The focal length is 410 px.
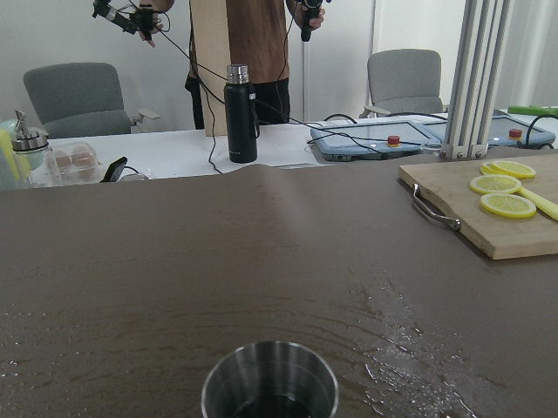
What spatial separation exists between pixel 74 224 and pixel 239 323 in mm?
292

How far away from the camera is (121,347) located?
319 mm

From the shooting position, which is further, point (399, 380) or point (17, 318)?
point (17, 318)

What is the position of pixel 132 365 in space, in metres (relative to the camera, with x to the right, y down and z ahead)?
(-0.110, 0.115, 0.302)

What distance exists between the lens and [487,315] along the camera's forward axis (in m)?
0.339

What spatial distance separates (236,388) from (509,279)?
0.319m

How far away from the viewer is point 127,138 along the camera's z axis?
123.4 cm

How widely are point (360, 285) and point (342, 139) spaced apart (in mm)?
710

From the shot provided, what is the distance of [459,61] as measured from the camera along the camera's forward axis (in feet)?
1.993

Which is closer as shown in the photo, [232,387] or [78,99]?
[232,387]

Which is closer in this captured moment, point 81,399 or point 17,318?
point 81,399

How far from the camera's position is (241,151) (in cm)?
99.0

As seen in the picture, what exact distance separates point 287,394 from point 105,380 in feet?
0.594

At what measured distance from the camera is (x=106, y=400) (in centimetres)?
27.6

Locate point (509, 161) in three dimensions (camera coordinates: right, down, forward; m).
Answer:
(0.335, -0.073, 0.589)

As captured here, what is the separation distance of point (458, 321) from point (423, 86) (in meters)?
2.108

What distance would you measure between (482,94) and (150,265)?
1.770 ft

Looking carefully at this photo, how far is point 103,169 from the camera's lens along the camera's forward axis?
0.967 meters

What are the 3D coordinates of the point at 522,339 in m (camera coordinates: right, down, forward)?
(0.189, 0.100, 0.314)

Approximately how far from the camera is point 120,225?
1.652 ft

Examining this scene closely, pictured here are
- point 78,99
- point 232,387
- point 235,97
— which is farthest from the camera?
point 78,99

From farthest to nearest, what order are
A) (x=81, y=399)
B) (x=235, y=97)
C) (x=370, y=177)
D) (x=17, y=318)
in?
1. (x=235, y=97)
2. (x=370, y=177)
3. (x=17, y=318)
4. (x=81, y=399)

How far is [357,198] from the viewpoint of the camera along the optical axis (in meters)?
0.554
